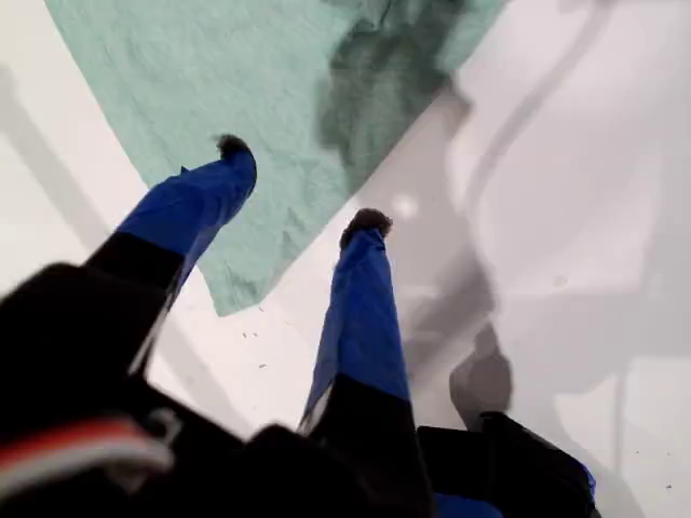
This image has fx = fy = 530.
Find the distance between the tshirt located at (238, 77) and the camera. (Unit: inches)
10.8 inches, roughly.

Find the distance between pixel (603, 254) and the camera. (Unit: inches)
10.1 inches, roughly.

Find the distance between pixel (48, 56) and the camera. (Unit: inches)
11.9 inches, roughly.

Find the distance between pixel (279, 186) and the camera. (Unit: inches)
11.5 inches, roughly.

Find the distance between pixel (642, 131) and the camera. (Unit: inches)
9.0 inches, roughly.

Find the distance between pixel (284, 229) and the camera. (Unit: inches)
11.9 inches, roughly.

